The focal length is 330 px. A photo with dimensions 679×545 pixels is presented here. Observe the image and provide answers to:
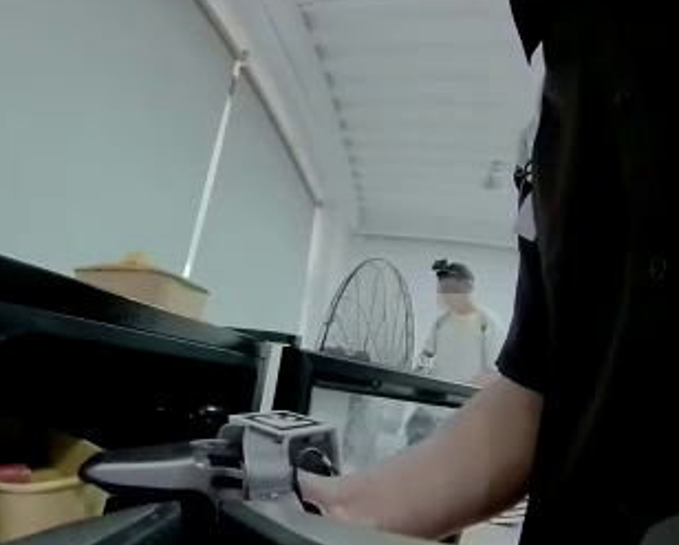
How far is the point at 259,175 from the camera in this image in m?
1.952

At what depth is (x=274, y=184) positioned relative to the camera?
2197 mm

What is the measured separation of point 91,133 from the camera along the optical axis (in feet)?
2.559

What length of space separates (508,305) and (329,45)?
10.013 feet

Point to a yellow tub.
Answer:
(31, 499)

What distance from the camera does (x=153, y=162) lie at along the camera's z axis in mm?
1063

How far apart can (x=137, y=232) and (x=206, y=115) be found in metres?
0.688

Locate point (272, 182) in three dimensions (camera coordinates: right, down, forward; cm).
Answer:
(-40.5, -59.2, 215.5)

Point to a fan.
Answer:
(367,316)

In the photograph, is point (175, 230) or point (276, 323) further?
point (276, 323)

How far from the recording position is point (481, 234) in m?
3.904

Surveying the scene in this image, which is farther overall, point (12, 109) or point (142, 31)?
point (142, 31)

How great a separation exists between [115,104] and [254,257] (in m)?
1.208

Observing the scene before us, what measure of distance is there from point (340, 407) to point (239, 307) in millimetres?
1503

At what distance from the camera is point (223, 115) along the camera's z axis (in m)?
1.527

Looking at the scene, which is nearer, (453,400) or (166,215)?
(453,400)

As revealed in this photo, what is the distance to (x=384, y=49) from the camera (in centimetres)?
198.9

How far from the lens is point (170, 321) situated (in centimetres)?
21.1

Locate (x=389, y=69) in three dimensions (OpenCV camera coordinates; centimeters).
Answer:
(38.2, -127.7, 213.9)
